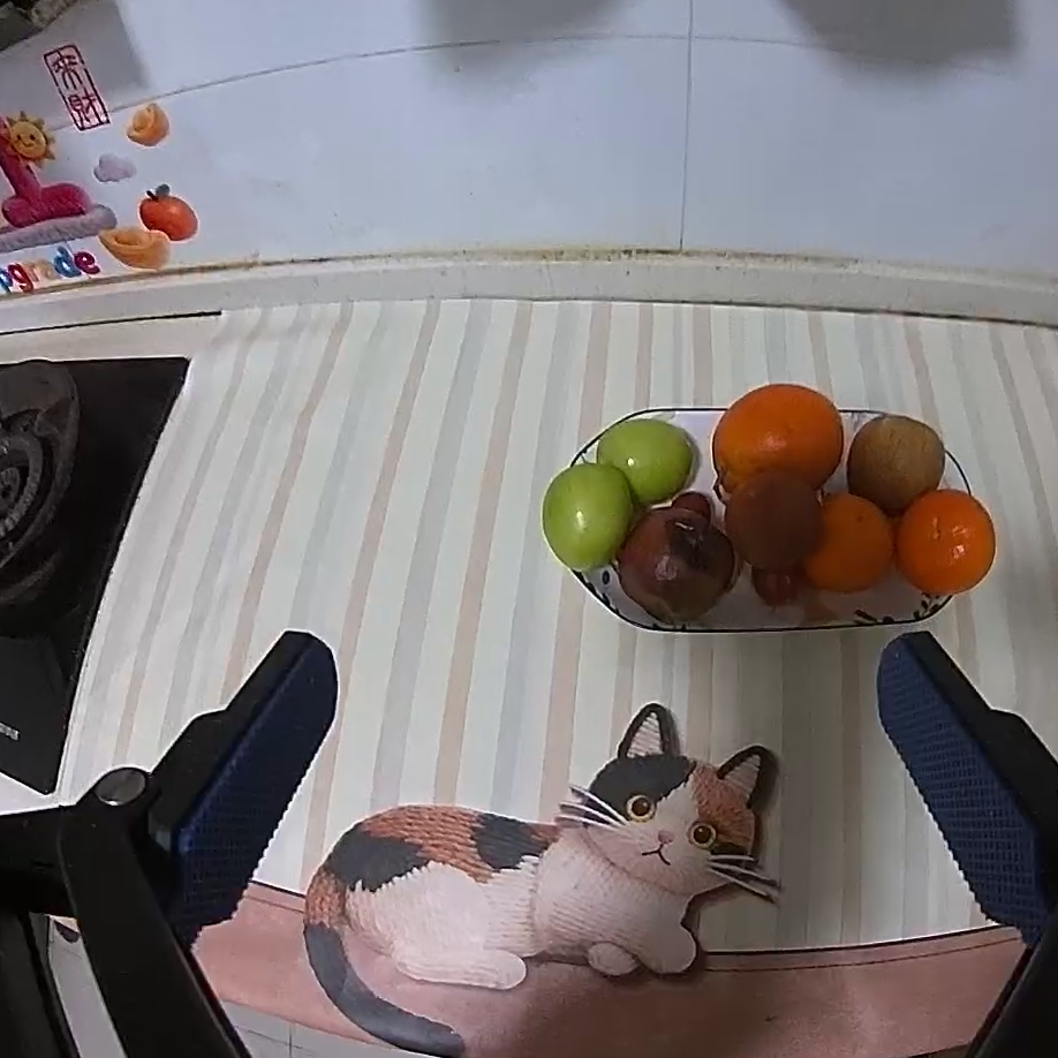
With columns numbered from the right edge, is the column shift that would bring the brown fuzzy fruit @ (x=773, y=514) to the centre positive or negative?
Positive.
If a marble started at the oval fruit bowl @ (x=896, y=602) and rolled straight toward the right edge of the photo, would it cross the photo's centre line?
No.
